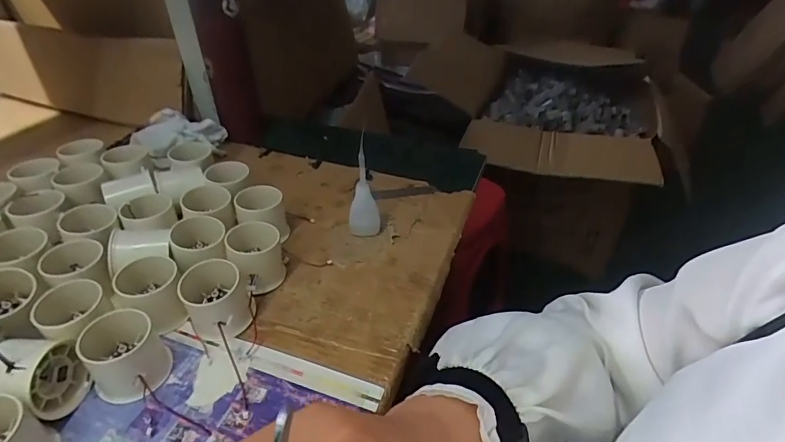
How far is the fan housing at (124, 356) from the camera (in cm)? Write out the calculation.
Opposite edges: (100, 316), (141, 398)
Physical size ≈ 7.4 cm
Size in pixels = √((141 − 100)² + (398 − 316)²) = 92 px
Focal length ≈ 450 px
Distance from the camera = focal length × physical size ÷ size in pixels = 450 × 7.4 ÷ 92 = 36.2 cm
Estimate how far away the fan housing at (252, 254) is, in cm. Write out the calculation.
Opposite edges: (256, 221), (256, 295)
Physical size ≈ 7.3 cm
Size in pixels = 295 − 221 = 74 px
Distance from the camera = focal length × physical size ÷ size in pixels = 450 × 7.3 ÷ 74 = 44.4 cm
